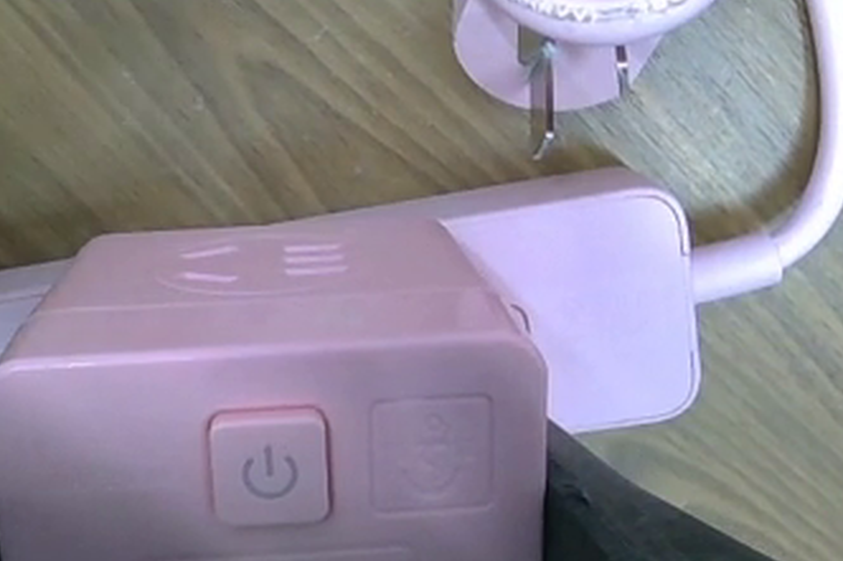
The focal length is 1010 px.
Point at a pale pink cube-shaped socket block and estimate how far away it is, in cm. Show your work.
Position in the image: (267, 440)
Endpoints: (0, 540), (542, 500)
Span in pixels = √((542 − 0)² + (540 − 500)²) = 543 px
Real span ≈ 5.7 cm
Distance from the camera = focal length × real span / span in pixels = 1010 × 5.7 / 543 = 10.6 cm
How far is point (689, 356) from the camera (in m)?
0.180
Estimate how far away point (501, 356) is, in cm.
10.4
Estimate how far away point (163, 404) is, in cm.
10.2
